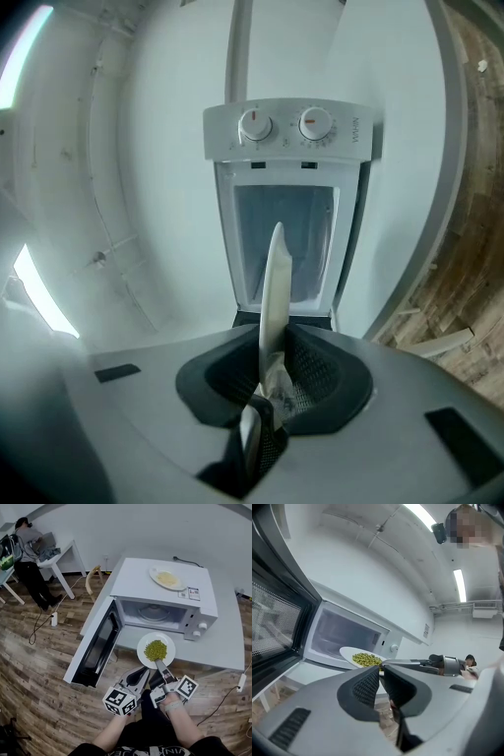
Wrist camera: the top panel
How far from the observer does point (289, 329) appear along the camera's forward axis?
9.2cm

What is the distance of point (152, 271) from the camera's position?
2.226 metres

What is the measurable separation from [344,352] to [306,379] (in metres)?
0.034

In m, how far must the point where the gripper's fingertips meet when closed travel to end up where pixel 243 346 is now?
0.033

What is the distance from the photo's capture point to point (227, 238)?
0.961 ft

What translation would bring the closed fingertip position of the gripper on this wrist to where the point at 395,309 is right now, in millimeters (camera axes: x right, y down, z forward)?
(179, 26, 30)

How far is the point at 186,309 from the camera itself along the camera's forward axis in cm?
244.7

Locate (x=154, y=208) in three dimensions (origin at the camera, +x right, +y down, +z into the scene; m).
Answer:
(-1.198, -0.521, 1.665)

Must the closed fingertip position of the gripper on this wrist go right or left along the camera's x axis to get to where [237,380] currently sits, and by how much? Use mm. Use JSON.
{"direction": "left", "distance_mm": 22}

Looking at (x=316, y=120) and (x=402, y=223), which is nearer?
(x=402, y=223)

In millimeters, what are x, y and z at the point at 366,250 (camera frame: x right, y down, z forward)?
(182, -3, 196)

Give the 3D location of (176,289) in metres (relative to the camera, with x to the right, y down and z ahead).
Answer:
(-1.193, 0.586, 2.250)

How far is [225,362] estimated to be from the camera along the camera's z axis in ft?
0.211

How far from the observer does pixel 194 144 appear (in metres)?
1.227

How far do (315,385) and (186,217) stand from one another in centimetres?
177.9

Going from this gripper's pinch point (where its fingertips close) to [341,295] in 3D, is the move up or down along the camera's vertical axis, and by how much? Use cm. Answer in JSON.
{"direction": "down", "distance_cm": 4.7}

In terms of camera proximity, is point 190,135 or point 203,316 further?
point 203,316

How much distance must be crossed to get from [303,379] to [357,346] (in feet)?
0.139

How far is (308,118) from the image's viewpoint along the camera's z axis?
135mm

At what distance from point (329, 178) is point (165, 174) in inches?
69.66

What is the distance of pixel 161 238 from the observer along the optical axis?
6.059 ft

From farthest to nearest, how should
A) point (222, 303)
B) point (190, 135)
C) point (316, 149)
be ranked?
point (222, 303)
point (190, 135)
point (316, 149)

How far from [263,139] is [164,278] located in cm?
250.3

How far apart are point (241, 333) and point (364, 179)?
11.30 inches

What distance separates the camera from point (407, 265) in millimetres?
103

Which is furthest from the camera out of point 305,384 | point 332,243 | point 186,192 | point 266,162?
point 186,192

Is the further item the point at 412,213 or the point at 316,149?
the point at 316,149
